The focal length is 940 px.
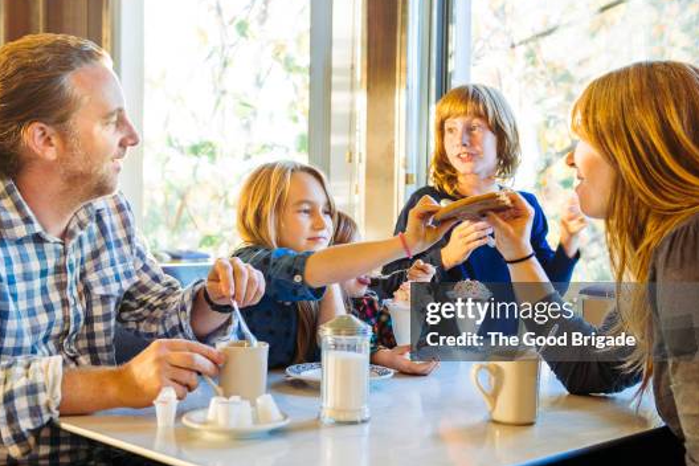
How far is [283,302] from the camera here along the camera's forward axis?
1.92 m

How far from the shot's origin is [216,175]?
11.8 feet

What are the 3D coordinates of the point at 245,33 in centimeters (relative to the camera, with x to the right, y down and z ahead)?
(-39, -75, 351)

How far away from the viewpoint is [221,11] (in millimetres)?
3534

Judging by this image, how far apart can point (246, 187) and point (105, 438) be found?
87 cm

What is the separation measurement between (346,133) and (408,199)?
0.39 metres

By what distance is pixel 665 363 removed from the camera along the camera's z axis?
1344mm

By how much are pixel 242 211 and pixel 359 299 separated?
12.8 inches

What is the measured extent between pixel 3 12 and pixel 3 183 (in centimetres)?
184

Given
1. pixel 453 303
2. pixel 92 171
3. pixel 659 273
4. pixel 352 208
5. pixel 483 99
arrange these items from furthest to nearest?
pixel 352 208 → pixel 483 99 → pixel 453 303 → pixel 92 171 → pixel 659 273

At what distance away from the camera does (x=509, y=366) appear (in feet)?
4.57

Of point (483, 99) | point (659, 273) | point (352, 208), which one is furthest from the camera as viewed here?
point (352, 208)

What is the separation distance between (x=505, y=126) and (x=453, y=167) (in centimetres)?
19

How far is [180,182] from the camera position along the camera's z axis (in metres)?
3.57

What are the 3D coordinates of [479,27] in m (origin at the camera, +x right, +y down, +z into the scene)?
(0.42, -0.67, 3.06)

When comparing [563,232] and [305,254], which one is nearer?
[305,254]

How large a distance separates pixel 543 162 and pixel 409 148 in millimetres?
461

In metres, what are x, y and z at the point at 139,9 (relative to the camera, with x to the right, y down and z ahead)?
(-0.77, -0.82, 3.44)

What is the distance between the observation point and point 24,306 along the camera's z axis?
156 cm

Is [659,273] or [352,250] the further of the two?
[352,250]

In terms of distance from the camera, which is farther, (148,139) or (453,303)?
(148,139)

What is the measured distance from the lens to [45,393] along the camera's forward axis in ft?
4.46

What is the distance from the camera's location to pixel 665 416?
135 cm
